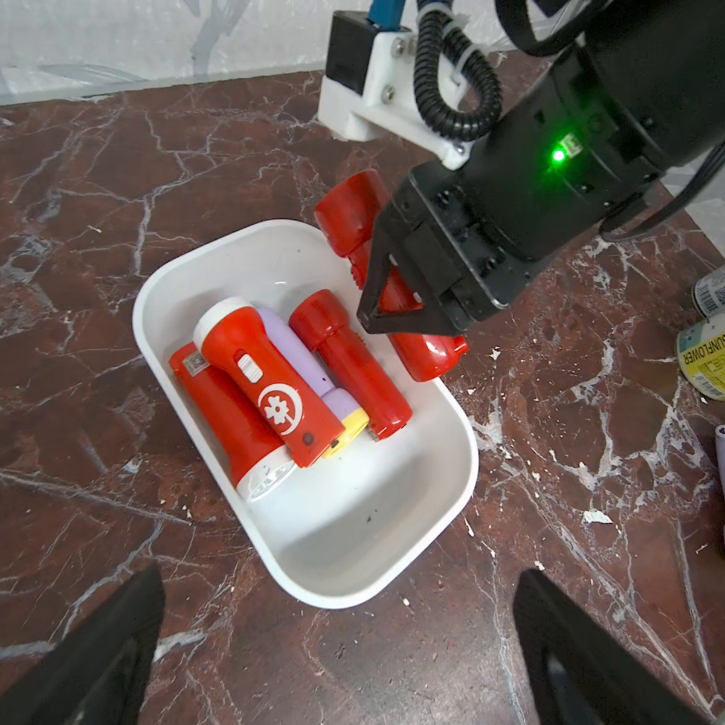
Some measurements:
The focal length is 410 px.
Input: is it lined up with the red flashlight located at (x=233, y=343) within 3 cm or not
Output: No
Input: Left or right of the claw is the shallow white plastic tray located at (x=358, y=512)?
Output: Right
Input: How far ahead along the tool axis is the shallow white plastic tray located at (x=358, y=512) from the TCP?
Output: Roughly 16.7 cm
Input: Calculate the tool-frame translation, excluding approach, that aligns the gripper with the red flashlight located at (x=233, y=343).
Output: 6.9 cm to the left, then 2.6 cm down
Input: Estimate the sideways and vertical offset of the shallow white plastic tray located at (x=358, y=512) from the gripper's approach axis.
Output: 1.6 cm to the right, then 15.1 cm down
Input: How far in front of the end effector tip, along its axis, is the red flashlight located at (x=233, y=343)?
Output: Roughly 18.5 cm
